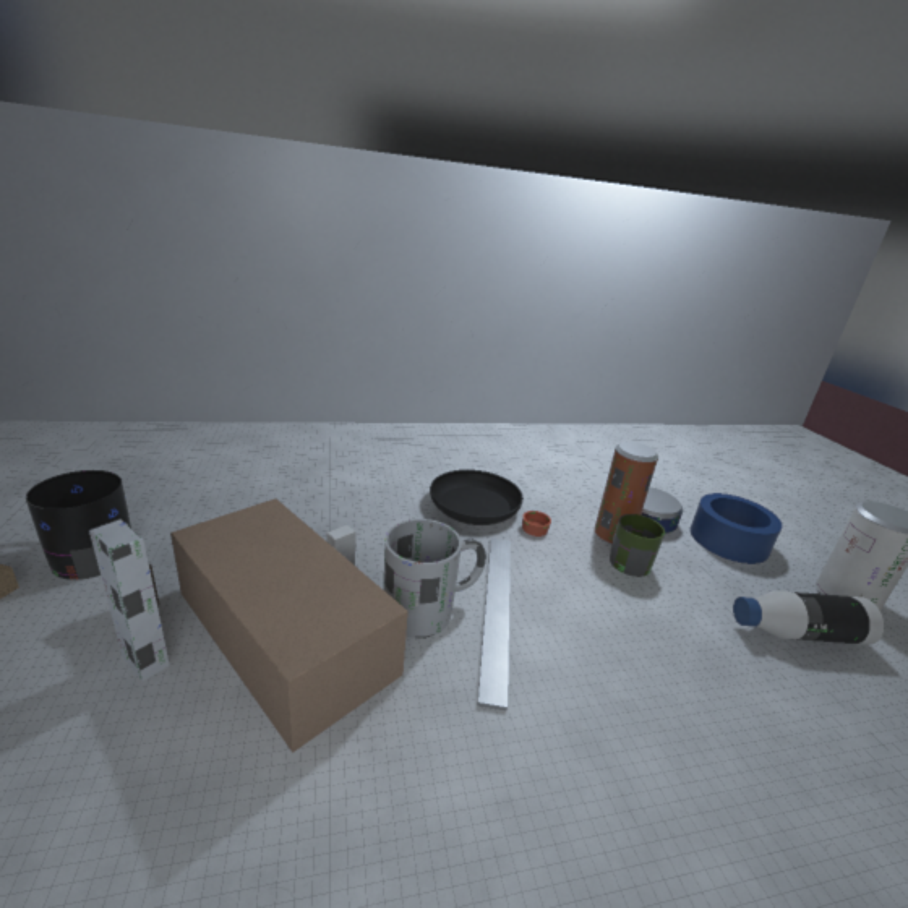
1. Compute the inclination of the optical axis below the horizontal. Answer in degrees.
26
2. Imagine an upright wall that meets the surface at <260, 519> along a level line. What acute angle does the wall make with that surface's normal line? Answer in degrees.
0
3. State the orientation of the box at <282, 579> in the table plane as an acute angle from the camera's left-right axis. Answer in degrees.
45
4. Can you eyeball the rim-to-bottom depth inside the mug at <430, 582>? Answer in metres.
0.088
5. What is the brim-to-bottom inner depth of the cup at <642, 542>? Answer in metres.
0.054
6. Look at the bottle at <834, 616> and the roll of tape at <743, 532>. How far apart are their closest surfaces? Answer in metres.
0.098
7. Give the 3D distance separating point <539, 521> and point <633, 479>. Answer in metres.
0.144
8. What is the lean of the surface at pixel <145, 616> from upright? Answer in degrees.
0
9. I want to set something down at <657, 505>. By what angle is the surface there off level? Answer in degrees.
1
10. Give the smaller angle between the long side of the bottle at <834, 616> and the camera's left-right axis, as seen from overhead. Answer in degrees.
0
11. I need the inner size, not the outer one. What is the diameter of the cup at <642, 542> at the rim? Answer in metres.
0.051
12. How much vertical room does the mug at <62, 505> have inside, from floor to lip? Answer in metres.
0.081
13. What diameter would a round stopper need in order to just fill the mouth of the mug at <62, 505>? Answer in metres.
0.078
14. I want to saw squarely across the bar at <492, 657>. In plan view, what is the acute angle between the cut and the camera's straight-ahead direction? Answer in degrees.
84
